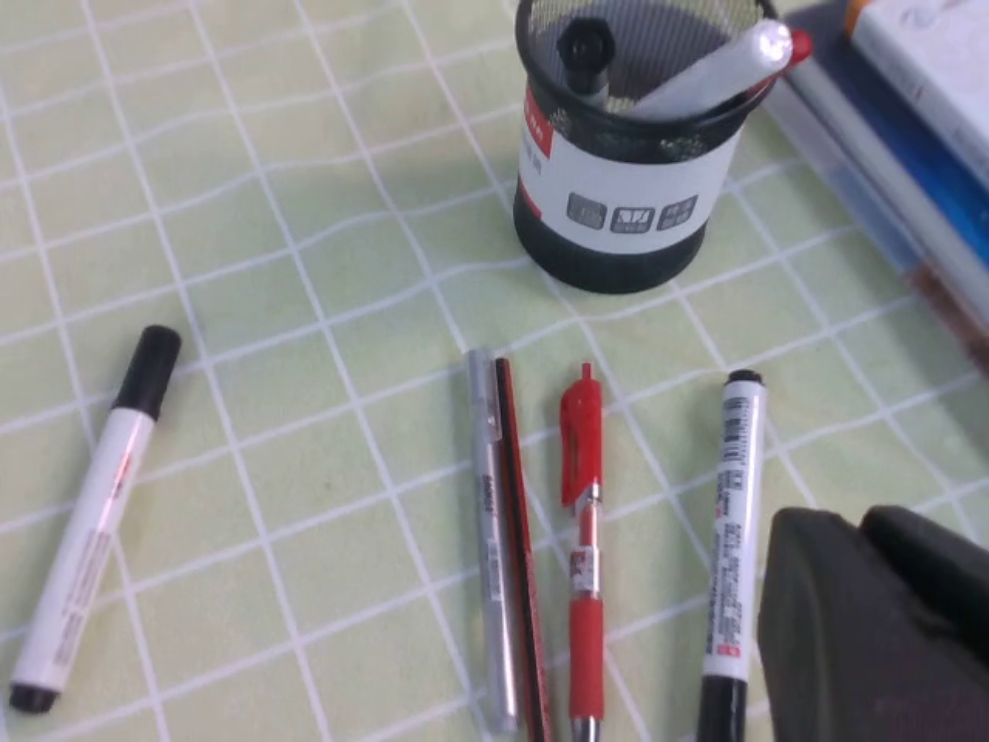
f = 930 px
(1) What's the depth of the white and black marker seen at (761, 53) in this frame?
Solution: 26.3 cm
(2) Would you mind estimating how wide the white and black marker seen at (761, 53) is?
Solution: 1.5 cm
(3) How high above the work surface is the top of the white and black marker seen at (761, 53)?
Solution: 13.8 cm
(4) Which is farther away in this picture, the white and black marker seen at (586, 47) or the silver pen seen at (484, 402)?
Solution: the silver pen
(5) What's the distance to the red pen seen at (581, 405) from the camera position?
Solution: 35.1 cm
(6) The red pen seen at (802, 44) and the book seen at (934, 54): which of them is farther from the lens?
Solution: the book
